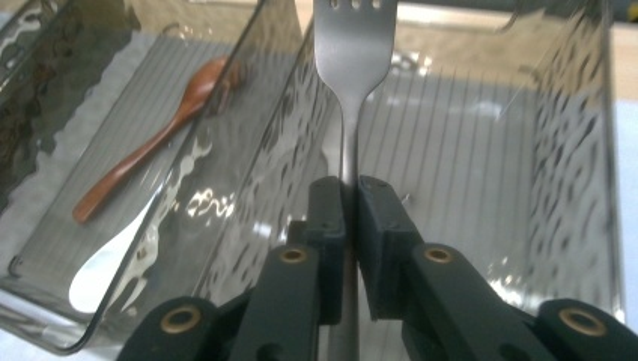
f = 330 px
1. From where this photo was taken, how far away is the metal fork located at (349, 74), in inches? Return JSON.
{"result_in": 3.4}
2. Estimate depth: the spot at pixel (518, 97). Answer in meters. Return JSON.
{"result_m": 0.238}
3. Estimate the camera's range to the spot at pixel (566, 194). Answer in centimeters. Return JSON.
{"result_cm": 16.5}
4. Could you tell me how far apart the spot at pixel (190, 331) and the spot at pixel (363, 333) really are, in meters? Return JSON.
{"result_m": 0.156}
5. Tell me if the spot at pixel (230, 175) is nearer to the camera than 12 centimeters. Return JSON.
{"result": false}
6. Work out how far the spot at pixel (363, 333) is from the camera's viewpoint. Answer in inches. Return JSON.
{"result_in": 7.4}
